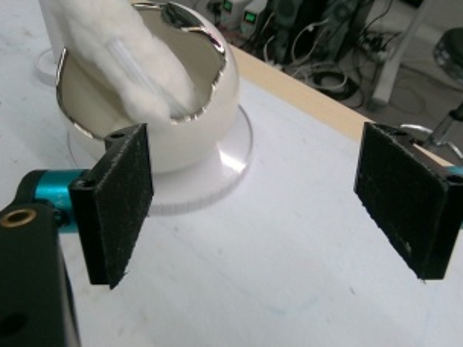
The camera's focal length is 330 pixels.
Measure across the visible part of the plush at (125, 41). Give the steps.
Actual span ≈ 3.5 cm
Edge pixels: (97, 65), (144, 26)
Apparent span = sqrt((144 - 97)^2 + (65 - 26)^2) = 61 px
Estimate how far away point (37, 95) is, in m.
0.330
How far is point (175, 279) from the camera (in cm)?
23.2
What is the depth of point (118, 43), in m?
0.173
